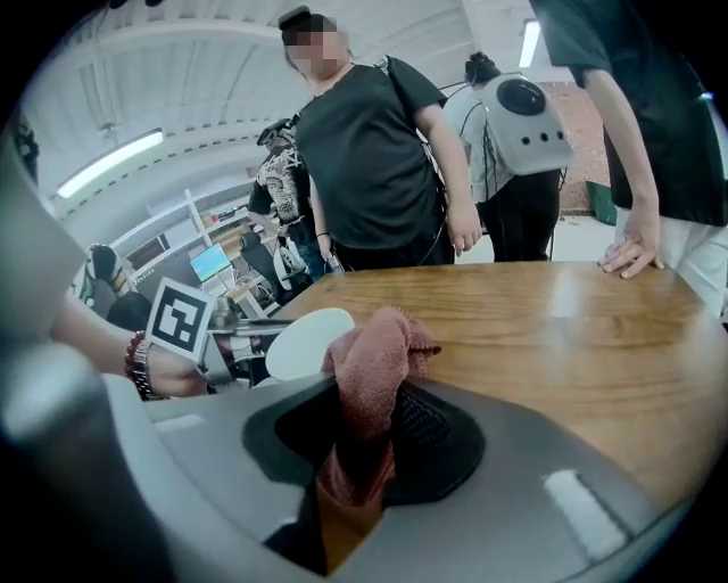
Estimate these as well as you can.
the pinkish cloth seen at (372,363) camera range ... 88 mm.
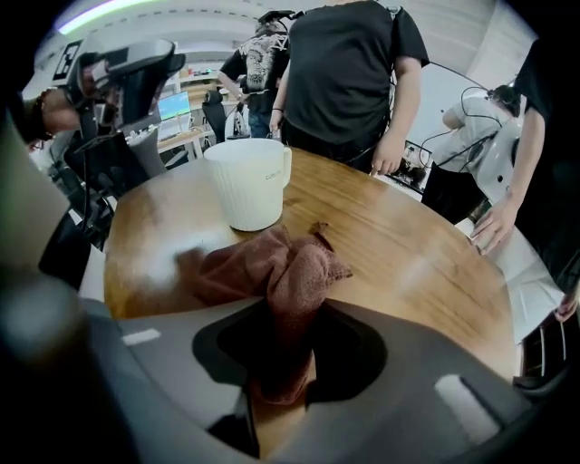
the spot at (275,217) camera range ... 187 mm.
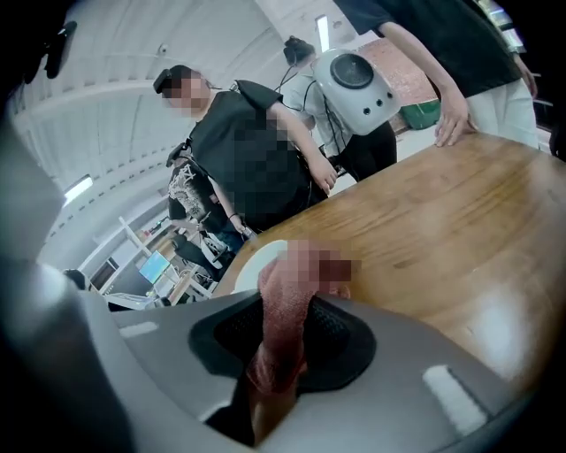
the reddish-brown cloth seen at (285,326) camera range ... 87 mm.
